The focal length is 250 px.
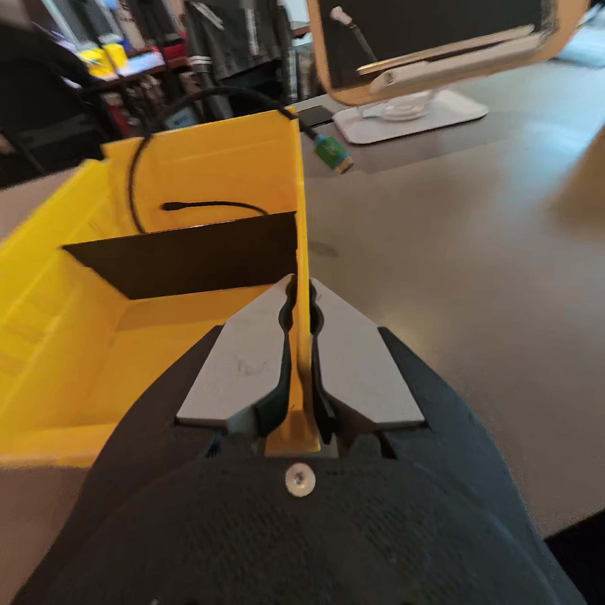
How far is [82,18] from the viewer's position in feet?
3.945

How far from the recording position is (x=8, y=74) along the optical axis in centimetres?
125.2

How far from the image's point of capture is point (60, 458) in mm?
124

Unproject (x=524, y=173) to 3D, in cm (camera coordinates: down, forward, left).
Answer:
(-15.3, 30.0, -26.3)

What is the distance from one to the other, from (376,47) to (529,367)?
14.90 inches

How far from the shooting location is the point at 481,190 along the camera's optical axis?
293 millimetres

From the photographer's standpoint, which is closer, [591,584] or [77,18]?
[591,584]

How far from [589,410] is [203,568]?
0.217m

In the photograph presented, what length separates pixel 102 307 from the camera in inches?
8.96

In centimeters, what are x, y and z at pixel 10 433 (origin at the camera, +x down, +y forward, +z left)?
(8.1, 15.7, 18.0)

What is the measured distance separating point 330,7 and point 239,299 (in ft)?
1.145

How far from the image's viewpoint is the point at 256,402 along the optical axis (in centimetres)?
6.8

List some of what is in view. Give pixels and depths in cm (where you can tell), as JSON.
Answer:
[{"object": "black divider", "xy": [183, 255], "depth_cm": 21.1}, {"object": "black braided cable", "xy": [131, 180]}]

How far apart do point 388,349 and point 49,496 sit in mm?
244

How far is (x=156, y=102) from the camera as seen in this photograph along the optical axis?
2365mm

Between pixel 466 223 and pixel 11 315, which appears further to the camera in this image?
pixel 466 223

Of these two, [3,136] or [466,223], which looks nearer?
[466,223]

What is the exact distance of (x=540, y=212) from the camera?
25.6cm
